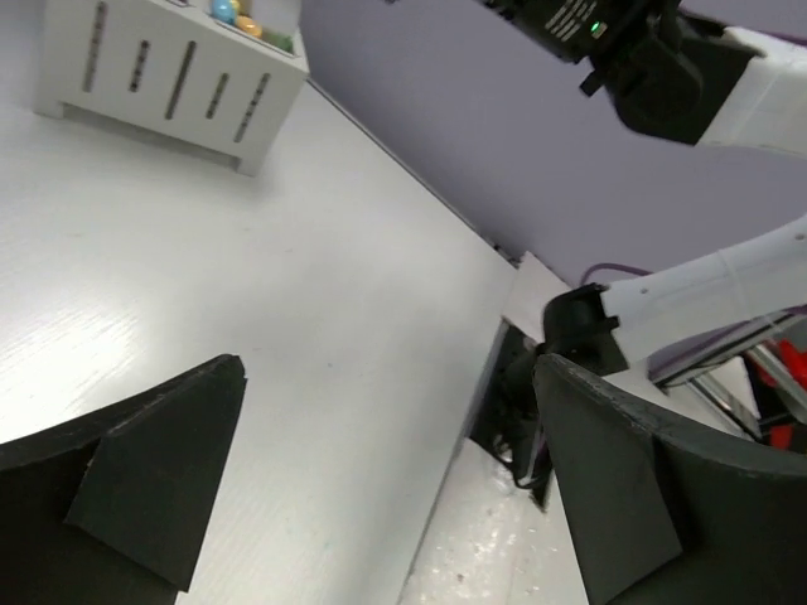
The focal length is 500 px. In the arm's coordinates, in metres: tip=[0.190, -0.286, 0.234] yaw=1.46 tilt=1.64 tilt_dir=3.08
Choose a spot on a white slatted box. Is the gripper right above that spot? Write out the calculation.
White slatted box: at (155, 66)
Where the gripper would land: (191, 560)
Error right in the image ≈ -0.150 m
Error up in the image ≈ 0.322 m
Image right, in the arm's axes = (cos(yaw), sin(yaw)) = (cos(1.46), sin(1.46)) = (0.111, 0.994)
Image up, in the arm's axes = (-sin(yaw), cos(yaw)) = (-0.994, 0.111)
Move = error right × image right + error up × image up = -0.150 × (0.111, 0.994) + 0.322 × (-0.994, 0.111) = (-0.337, -0.113) m
Target = tip + move = (0.190, -0.286) + (-0.337, -0.113) = (-0.147, -0.399) m
Distance to move = √((-0.337)² + (-0.113)²) = 0.355 m
Lined up (within 0.02 m)? 0.355 ≥ 0.02, so no
